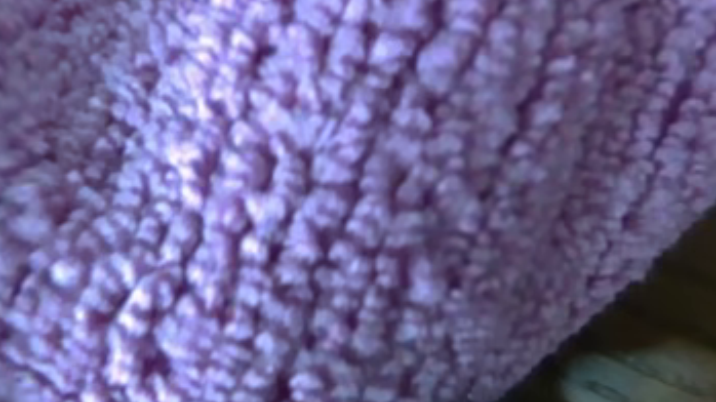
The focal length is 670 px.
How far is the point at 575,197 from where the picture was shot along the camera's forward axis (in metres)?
0.065

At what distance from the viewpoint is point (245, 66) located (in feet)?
0.190

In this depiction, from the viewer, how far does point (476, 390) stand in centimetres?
6.8

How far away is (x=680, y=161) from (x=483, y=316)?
2.5cm

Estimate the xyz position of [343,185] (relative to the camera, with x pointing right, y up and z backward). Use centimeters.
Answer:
(-0.1, 0.1, -5.8)

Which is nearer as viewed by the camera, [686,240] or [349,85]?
[349,85]

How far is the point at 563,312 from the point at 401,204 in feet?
0.080

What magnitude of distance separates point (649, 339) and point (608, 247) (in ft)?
0.074

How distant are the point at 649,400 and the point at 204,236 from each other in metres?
0.061

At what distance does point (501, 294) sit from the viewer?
0.211 ft

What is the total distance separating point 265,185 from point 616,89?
3.4cm

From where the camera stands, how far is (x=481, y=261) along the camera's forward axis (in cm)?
6.2

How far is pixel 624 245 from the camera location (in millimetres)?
68

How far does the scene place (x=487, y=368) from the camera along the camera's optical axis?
2.66 inches

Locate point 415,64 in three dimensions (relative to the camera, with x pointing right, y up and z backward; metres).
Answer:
(0.005, 0.012, -0.056)

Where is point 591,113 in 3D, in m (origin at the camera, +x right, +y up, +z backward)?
(0.022, 0.008, -0.061)

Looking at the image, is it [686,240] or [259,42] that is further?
[686,240]

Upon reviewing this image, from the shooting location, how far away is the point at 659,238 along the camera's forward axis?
0.224 ft

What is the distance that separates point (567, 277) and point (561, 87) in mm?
21

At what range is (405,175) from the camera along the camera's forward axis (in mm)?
59
